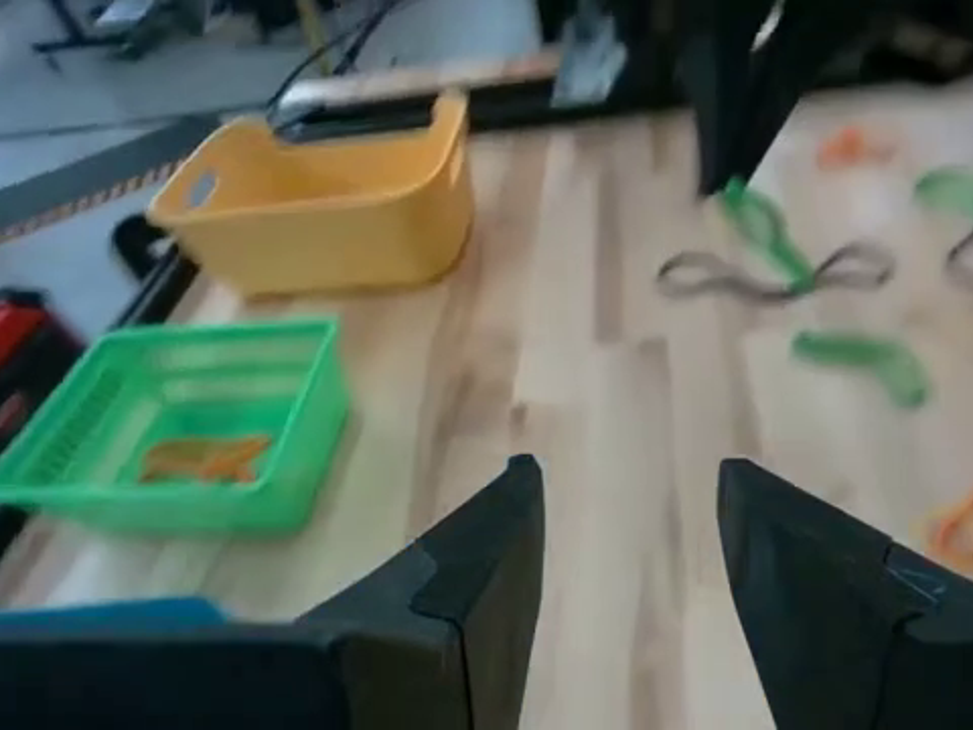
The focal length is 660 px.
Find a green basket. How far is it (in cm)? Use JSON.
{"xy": [228, 382], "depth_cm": 39.0}
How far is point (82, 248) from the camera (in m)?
2.247
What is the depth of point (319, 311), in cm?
45.6
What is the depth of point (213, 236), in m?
0.422
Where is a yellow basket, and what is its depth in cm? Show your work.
Location: (345, 213)
Edge pixels: (155, 222), (469, 184)
Size in pixels = √((469 − 155)² + (222 − 184)²) = 316 px
Physical size ≈ 20.2 cm
Depth = focal length × physical size / size in pixels = 660 × 20.2 / 316 = 42.2 cm
